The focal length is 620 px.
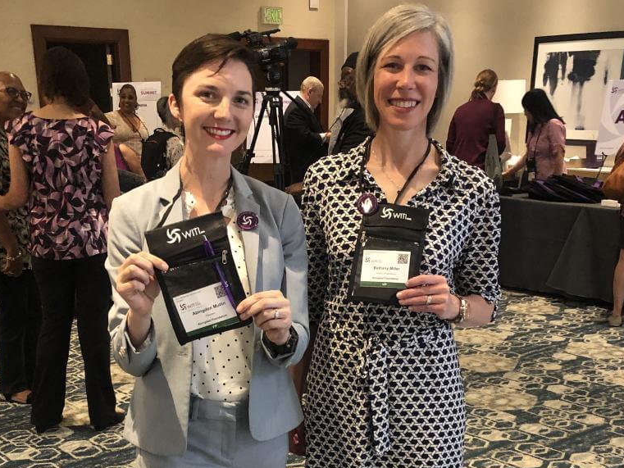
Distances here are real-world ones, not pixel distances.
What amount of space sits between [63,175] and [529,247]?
11.8ft

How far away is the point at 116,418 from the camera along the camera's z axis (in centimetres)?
287

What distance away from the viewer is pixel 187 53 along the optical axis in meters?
1.14

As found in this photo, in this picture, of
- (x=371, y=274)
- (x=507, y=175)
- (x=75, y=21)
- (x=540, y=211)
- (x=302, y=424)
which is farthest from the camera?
(x=75, y=21)

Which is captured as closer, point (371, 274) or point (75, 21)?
point (371, 274)

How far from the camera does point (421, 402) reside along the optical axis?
129cm

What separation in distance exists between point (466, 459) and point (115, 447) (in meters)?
1.52

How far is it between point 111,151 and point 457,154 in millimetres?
3993

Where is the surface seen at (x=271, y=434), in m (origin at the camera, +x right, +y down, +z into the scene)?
(-0.08, 0.38, 1.15)

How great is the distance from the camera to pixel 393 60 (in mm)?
1276

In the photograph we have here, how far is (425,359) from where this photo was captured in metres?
1.30

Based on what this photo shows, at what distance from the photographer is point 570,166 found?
6663 mm

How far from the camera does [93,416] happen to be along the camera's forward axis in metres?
2.80

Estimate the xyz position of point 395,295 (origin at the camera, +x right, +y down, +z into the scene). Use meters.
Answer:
(0.16, 0.12, 1.19)

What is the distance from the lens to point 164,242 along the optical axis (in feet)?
3.32

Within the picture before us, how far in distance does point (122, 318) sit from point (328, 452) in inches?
22.3

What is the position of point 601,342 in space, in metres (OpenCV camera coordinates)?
(1.83, 0.68, 3.91)

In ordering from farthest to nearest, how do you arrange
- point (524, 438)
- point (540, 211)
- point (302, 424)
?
1. point (540, 211)
2. point (524, 438)
3. point (302, 424)

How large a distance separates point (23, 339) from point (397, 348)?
2423 mm

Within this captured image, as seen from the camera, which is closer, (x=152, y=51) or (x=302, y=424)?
(x=302, y=424)

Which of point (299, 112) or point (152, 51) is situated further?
point (152, 51)

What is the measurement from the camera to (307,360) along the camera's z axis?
1.47 m

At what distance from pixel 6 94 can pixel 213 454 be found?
7.49 feet
